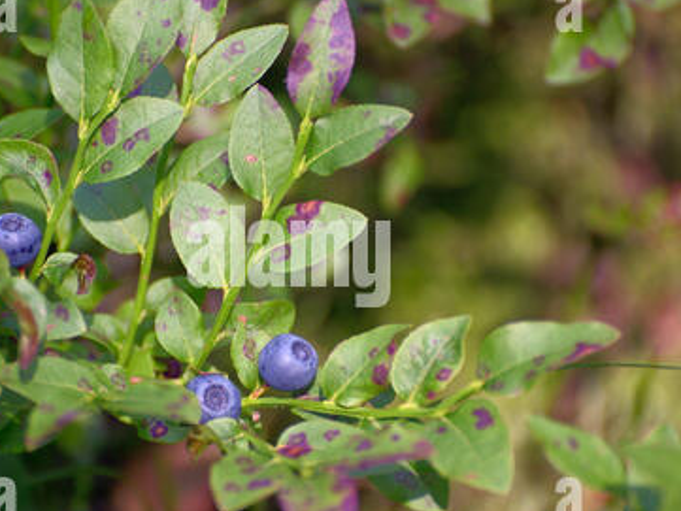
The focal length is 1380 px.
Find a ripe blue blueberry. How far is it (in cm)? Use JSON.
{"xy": [289, 362], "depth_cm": 19.0}
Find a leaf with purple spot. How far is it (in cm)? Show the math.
Position in the image: (351, 445)
Edges: (278, 444), (431, 449)
Size in the image = √((431 - 278)² + (449 - 444)²) = 153 px
Physical size ≈ 1.9 cm
Distance from the camera = focal length · physical size / size in the image = 1380 · 1.9 / 153 = 17.1 cm
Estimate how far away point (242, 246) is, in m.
0.192
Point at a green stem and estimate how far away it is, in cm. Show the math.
Position in the image: (157, 217)
Edges: (123, 364), (191, 55)
Size in the image = √((191 - 123)² + (364 - 55)²) = 316 px
Physical size ≈ 4.5 cm
Distance from the camera = focal length · physical size / size in the image = 1380 · 4.5 / 316 = 19.7 cm
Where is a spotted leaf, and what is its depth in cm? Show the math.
Position in the image: (536, 351)
Edges: (478, 368), (614, 329)
Size in the image = √((614 - 478)² + (368 - 329)²) = 141 px
Physical size ≈ 1.9 cm
Distance from the camera = focal length · physical size / size in the image = 1380 · 1.9 / 141 = 18.6 cm
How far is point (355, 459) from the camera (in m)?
0.169
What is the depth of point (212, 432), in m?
0.182
